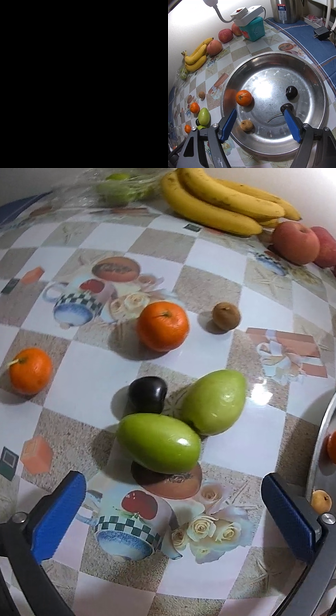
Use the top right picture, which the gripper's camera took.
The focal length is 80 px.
Is the orange seen at (243, 97) small enough across to fit a 9 centimetres opening? Answer yes or no.
Yes.
Please identify which of the orange seen at (243, 97) and the teal box seen at (253, 29) is nearest the camera. Reply in plain English.
Out of the orange seen at (243, 97) and the teal box seen at (253, 29), closest to the camera is the orange.
